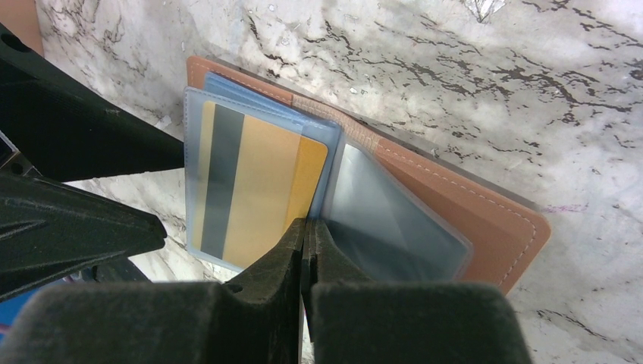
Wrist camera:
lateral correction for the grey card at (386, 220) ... Right 3.1 cm
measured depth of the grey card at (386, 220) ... 12.8 cm
